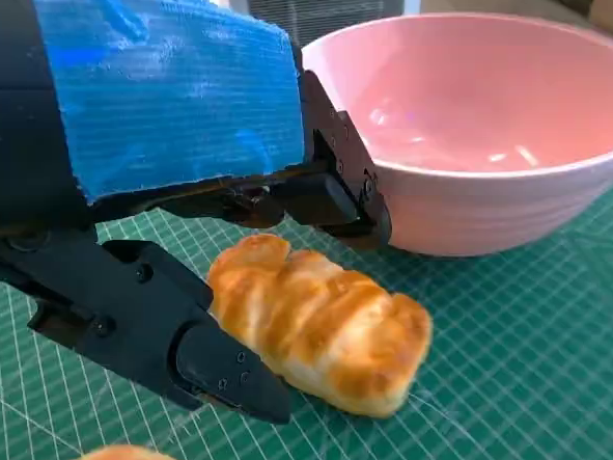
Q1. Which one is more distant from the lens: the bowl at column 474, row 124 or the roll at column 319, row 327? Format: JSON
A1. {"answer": "bowl"}

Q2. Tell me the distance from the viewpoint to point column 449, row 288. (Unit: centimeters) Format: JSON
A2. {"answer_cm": 22.5}

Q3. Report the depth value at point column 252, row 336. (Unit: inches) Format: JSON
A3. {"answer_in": 6.6}

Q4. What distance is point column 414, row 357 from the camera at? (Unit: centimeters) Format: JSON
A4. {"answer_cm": 15.1}

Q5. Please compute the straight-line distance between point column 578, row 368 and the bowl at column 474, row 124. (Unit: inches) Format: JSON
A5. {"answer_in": 7.2}

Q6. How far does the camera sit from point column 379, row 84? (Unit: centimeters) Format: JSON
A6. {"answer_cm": 30.9}

